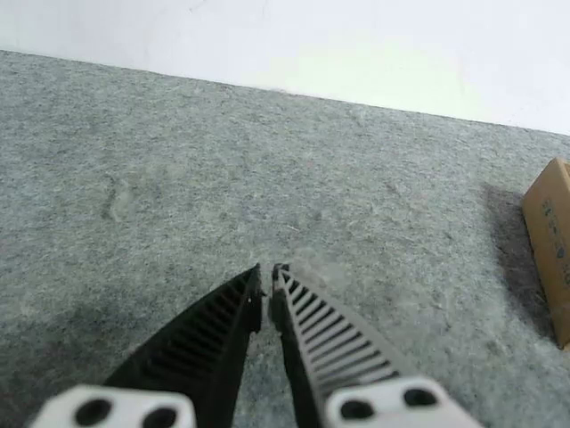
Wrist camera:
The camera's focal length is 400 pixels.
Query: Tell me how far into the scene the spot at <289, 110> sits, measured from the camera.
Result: 16.3 inches
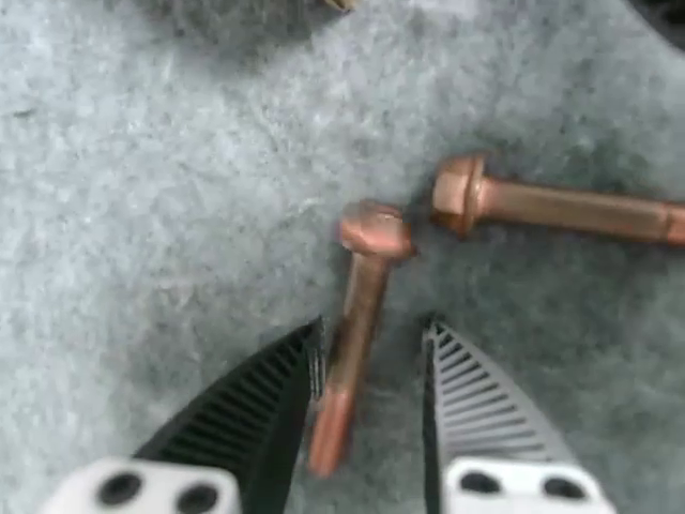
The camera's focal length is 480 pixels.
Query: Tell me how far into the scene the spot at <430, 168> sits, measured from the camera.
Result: 4.6 inches
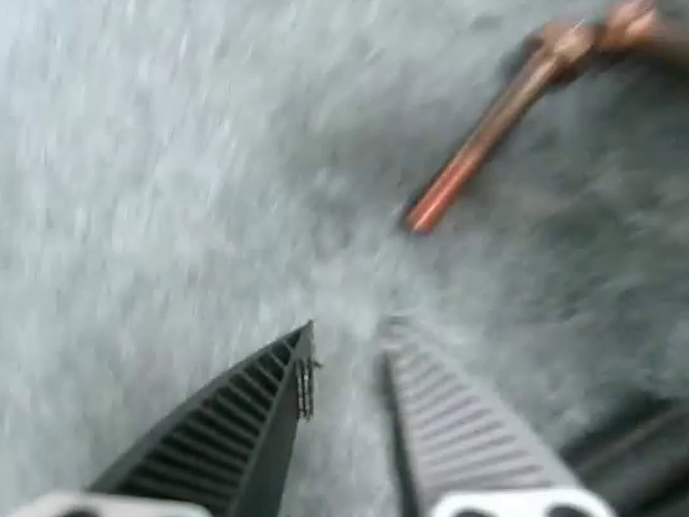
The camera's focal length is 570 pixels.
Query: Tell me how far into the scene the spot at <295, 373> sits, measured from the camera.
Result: 4.8 inches
